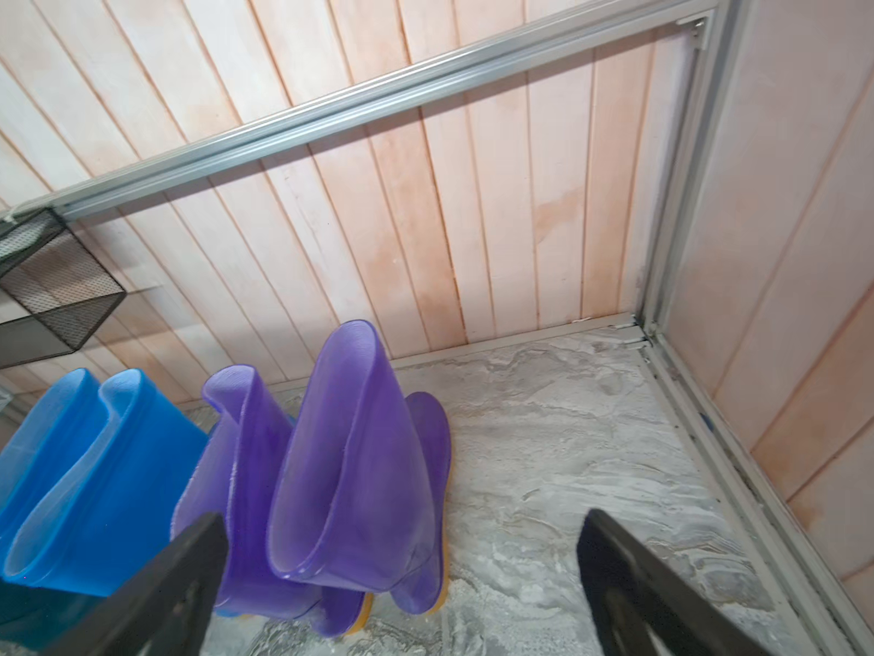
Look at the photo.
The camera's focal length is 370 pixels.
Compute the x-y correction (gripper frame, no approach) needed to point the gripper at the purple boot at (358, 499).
30 millimeters to the left, then 99 millimeters down
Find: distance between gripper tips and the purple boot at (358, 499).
137 millimeters
